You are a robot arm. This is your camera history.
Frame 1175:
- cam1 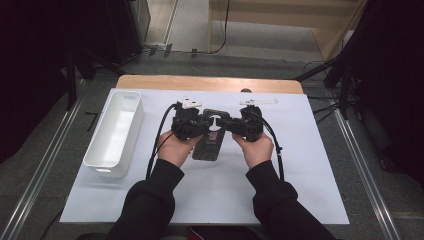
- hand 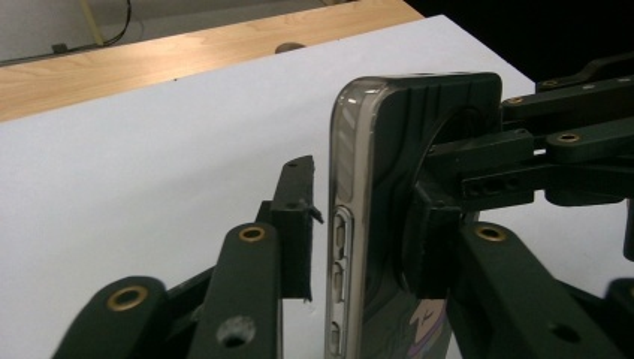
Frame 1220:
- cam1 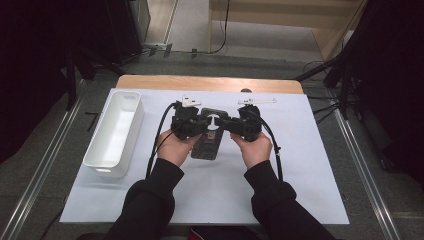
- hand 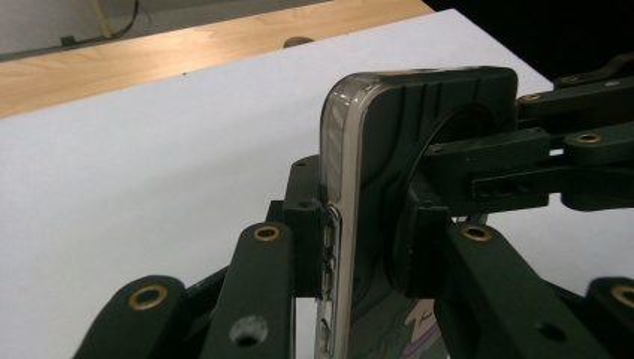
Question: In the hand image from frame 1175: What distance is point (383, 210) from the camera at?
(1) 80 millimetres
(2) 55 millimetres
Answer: (1)

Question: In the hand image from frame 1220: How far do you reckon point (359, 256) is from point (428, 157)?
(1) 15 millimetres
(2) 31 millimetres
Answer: (2)

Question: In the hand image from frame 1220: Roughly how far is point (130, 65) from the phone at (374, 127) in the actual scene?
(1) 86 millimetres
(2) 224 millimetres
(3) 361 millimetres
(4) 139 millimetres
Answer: (3)

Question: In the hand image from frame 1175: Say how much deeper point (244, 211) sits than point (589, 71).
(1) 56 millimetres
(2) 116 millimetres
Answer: (2)

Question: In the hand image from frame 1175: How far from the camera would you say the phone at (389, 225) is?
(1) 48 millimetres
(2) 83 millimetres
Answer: (2)

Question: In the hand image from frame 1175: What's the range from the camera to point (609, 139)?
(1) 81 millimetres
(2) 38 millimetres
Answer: (1)

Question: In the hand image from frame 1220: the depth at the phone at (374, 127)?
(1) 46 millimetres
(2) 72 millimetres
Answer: (2)

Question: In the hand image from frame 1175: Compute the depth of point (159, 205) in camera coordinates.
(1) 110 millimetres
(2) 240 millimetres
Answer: (2)

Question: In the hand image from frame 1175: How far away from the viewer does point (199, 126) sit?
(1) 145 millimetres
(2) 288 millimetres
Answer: (2)

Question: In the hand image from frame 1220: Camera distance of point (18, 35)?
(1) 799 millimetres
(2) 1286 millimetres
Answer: (2)

